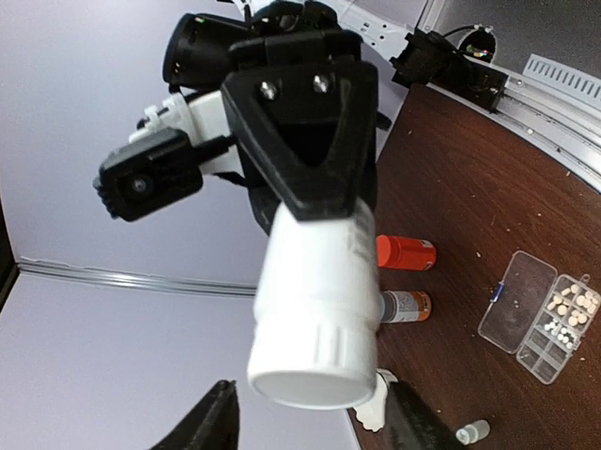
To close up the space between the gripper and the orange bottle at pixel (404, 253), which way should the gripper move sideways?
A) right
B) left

A)

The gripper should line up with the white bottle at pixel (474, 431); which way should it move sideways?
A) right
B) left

A)

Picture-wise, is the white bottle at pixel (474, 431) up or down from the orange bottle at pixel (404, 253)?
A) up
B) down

B)

